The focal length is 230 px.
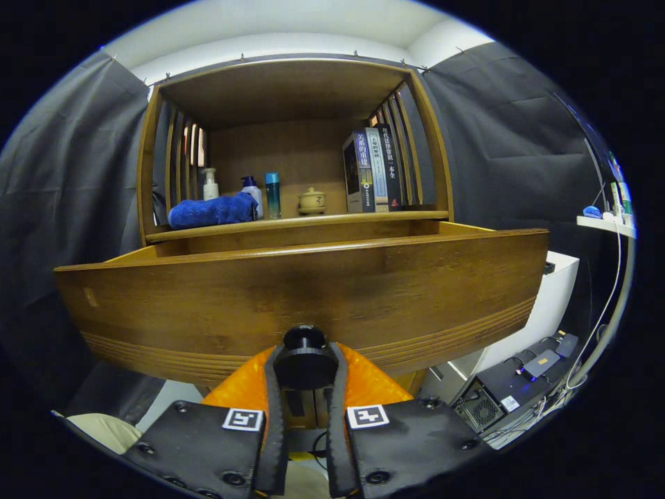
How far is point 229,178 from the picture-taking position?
63.8cm

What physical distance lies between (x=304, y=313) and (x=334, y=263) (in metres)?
0.044

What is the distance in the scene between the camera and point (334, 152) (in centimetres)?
67.8

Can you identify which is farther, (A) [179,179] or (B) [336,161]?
(B) [336,161]

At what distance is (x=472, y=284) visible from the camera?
165mm

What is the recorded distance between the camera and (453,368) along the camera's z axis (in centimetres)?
44.4

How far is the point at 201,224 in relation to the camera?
1.274 feet

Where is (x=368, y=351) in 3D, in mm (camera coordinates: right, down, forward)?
(31, 92, 161)

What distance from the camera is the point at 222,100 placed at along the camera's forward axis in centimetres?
41.3

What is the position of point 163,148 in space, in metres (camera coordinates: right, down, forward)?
(-0.924, -0.679, 0.888)

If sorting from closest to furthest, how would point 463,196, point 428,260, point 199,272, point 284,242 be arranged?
point 199,272 < point 428,260 < point 284,242 < point 463,196

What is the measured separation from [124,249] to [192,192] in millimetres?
690

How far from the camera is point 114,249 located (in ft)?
2.320

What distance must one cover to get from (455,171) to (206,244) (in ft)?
4.407

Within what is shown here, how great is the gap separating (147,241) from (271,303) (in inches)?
12.96

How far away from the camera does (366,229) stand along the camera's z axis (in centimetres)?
39.7

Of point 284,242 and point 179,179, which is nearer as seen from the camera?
point 284,242

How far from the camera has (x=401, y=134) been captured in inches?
18.86

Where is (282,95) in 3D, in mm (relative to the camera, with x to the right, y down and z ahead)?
(-112, -471, 455)

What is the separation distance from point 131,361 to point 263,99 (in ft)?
2.246

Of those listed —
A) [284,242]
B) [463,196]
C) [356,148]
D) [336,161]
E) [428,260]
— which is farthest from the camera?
[463,196]

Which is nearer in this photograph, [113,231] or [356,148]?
[356,148]

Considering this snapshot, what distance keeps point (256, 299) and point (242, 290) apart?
12mm
